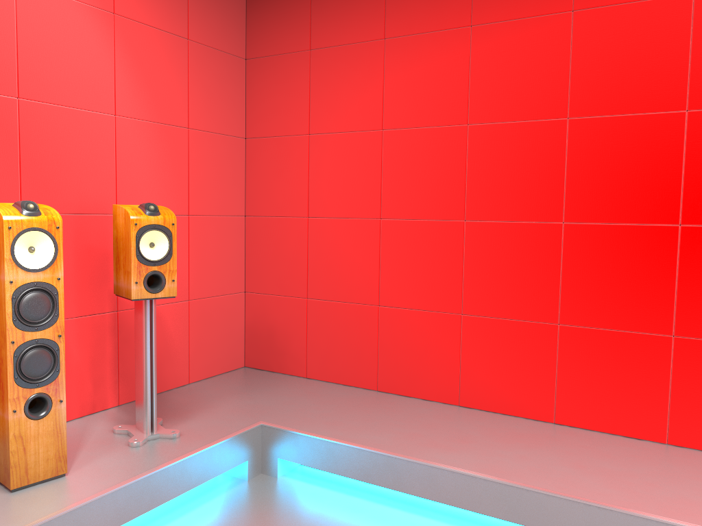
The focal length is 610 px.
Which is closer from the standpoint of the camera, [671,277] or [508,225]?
[671,277]

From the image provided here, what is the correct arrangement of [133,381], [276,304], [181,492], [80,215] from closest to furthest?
[181,492]
[80,215]
[133,381]
[276,304]

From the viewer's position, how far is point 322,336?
146 inches

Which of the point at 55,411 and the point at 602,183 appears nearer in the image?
the point at 55,411

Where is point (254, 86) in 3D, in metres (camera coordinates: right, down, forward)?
(-0.61, -1.12, 3.86)

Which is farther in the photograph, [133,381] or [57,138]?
[133,381]

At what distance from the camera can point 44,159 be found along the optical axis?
276 cm

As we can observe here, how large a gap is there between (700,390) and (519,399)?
81 centimetres

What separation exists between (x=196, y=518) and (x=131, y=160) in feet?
5.87

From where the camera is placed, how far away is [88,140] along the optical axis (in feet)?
9.66

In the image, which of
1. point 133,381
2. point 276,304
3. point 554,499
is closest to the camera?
point 554,499

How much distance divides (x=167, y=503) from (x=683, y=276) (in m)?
2.48

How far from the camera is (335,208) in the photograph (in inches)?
142

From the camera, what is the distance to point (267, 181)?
3.85 meters

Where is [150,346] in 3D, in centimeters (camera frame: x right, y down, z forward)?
(-90, 38, 273)

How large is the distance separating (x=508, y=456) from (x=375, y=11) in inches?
95.9

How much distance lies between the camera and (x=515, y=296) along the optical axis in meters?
3.09

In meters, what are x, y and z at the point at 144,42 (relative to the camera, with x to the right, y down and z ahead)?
(-1.08, -1.16, 3.20)

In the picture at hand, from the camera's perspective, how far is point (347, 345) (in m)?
3.62

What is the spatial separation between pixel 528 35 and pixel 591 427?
6.35ft

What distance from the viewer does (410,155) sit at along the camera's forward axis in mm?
3341

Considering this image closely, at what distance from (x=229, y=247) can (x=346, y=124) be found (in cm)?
107

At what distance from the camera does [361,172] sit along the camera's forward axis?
3502mm
